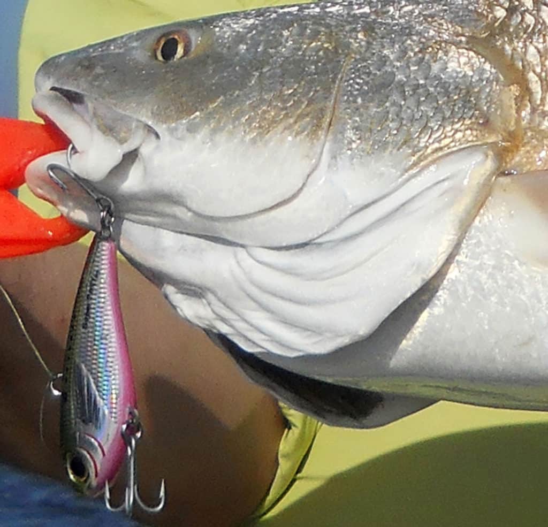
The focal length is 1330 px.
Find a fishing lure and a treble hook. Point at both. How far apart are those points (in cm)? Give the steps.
Fishing lure: at (99, 373), depth ≈ 37.9 cm
Treble hook: at (131, 482), depth ≈ 39.0 cm
Offset in the image plane ≈ 3.4 cm
Depth offset = 39.0 - 37.9 = 1.1 cm
Straight-line distance = √(offset in the image plane² + depth offset²) = √(3.4² + 1.1²) = 3.6 cm
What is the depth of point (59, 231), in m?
0.367
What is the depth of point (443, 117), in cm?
33.7
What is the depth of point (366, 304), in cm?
33.8
